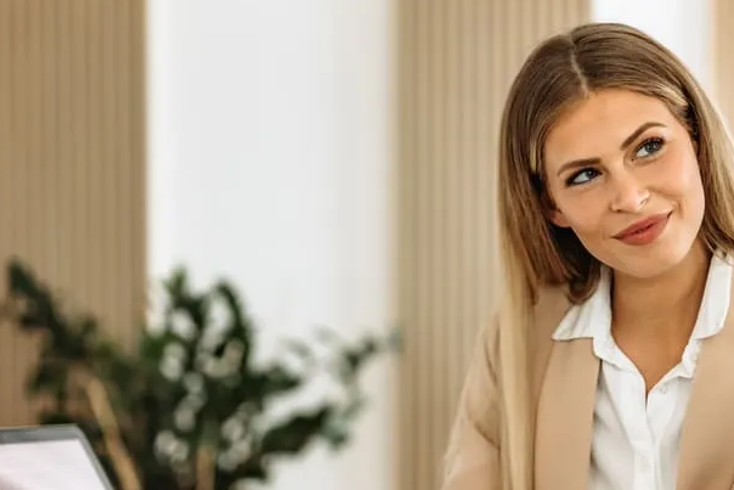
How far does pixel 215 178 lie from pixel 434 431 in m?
1.09

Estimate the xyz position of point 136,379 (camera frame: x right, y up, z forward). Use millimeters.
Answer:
(-680, -398, 4643)

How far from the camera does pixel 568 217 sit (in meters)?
1.99

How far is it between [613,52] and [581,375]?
40cm

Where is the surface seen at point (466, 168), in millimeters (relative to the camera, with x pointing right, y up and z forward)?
(320, 247, 5119)

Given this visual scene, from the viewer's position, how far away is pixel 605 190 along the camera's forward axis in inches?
75.6

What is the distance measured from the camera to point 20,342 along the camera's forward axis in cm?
515

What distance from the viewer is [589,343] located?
2.00 m

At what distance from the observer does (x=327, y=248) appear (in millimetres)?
5190

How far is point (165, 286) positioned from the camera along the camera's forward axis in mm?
4758

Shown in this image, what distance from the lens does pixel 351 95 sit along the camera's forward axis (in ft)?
17.1

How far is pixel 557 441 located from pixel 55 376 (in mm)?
3066

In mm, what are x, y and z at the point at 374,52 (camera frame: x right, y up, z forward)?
(26, 633, 5223)

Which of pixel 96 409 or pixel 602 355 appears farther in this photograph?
pixel 96 409

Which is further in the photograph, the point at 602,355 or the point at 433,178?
the point at 433,178

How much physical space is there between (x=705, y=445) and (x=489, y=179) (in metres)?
3.34

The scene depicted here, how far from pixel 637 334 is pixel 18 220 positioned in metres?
3.48

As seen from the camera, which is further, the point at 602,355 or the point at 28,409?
the point at 28,409

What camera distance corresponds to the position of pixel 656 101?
1931 millimetres

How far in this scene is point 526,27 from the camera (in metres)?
5.14

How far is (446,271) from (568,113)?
3.16 m
